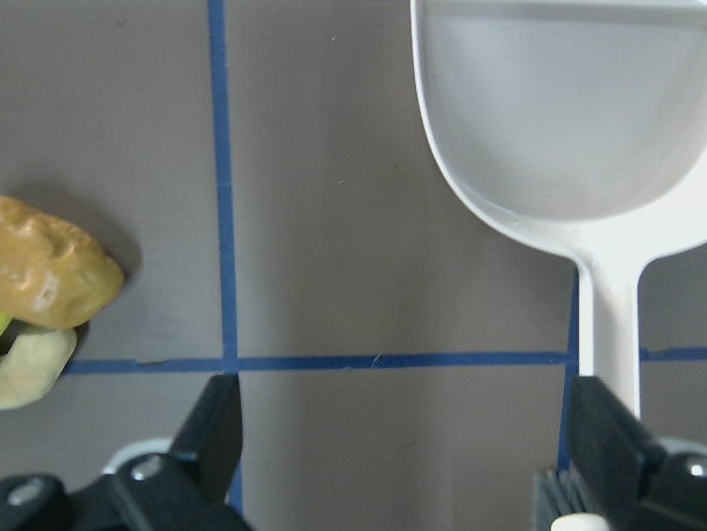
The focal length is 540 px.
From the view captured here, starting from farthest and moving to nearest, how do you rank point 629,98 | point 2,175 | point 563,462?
point 563,462, point 629,98, point 2,175

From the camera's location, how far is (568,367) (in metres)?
0.354

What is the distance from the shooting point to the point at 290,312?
335 millimetres

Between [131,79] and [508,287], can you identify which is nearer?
[131,79]

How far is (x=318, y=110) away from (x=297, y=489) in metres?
0.241

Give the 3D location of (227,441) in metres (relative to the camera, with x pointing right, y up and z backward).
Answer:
(-0.029, -0.040, -0.123)

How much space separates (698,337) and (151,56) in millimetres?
389

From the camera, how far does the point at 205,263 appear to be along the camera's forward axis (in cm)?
32.5

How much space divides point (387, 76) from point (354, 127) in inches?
1.43

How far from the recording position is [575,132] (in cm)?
32.9

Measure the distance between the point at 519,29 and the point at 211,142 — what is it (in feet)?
0.642

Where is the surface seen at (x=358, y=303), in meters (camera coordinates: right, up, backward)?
(0.003, -0.024, -0.338)

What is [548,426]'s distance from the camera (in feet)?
1.177

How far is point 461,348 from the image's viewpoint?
34.8cm

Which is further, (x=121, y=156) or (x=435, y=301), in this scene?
(x=435, y=301)

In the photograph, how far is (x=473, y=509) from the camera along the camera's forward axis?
36.4 cm

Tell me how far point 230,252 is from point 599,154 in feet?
0.773

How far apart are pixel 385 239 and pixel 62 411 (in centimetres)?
22.4

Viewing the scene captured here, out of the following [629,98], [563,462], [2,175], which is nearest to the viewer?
[2,175]

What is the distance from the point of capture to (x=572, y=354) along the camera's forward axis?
35.3 centimetres

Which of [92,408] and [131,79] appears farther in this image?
[92,408]

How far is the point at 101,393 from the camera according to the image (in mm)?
331

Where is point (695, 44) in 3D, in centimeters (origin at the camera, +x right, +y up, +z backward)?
(21.3, 13.7, -32.9)
